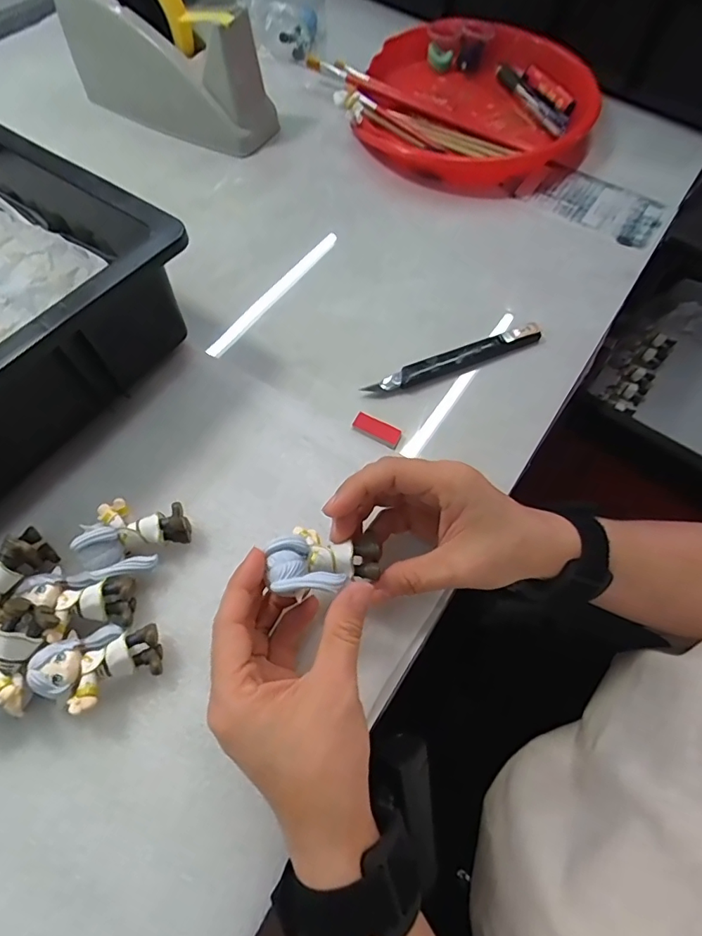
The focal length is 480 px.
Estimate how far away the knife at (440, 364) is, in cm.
36.8
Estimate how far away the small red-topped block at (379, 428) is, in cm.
34.2
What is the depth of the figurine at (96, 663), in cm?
25.9
